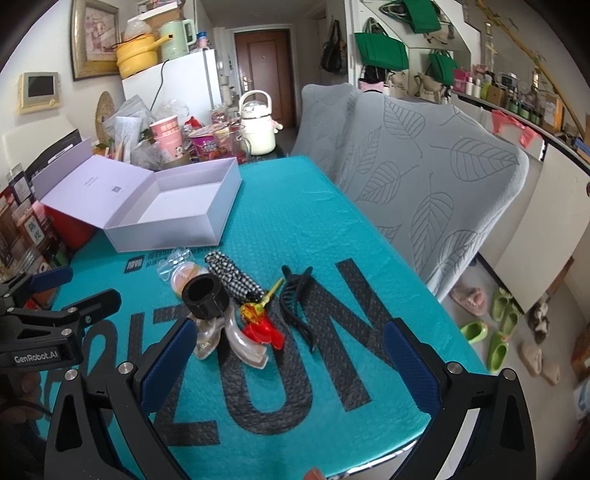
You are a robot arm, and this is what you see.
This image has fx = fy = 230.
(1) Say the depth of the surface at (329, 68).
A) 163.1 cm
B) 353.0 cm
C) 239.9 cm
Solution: A)
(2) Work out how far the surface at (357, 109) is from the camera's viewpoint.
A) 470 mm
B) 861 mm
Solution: A)
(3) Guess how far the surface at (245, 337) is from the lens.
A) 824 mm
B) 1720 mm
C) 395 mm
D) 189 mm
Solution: D)
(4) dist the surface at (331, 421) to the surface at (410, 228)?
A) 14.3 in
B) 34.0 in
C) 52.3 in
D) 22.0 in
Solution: A)
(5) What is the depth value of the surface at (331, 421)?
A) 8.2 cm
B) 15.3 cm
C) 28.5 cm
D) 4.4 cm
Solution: B)
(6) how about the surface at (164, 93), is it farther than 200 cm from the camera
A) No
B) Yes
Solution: A)
